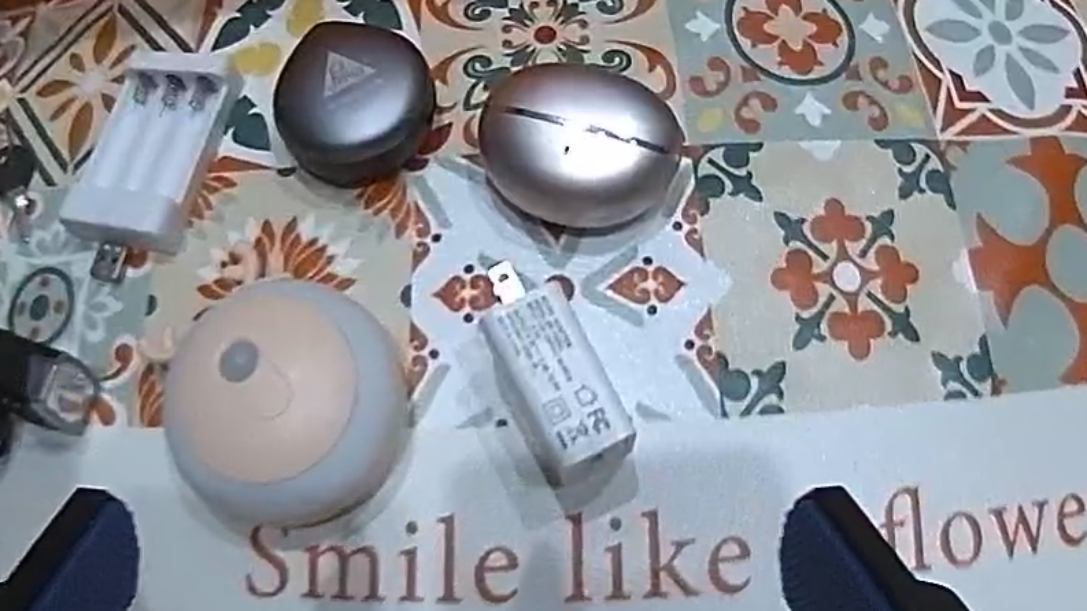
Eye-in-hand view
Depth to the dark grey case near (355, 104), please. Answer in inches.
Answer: 10.4 in
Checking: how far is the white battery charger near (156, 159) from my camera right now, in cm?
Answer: 29.3 cm
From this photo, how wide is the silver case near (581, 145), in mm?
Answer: 63 mm
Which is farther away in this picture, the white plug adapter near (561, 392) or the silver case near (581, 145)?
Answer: The silver case
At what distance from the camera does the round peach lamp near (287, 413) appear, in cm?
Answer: 21.9 cm
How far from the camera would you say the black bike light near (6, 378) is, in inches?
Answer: 9.4 in
